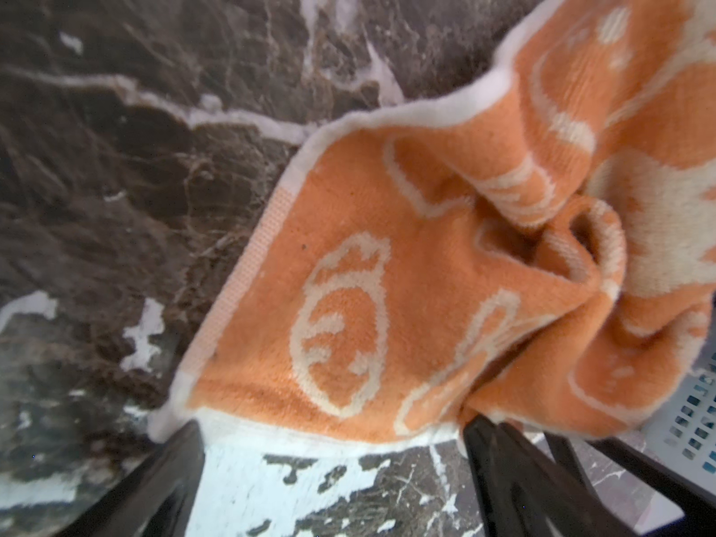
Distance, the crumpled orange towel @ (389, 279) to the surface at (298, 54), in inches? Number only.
2.7

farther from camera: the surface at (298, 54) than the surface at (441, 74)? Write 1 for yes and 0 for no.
0

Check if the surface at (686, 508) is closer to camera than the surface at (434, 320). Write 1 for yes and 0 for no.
0

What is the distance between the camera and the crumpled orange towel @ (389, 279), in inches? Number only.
4.2

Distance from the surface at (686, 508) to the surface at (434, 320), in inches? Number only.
5.7

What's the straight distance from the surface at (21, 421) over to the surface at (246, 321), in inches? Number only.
2.3

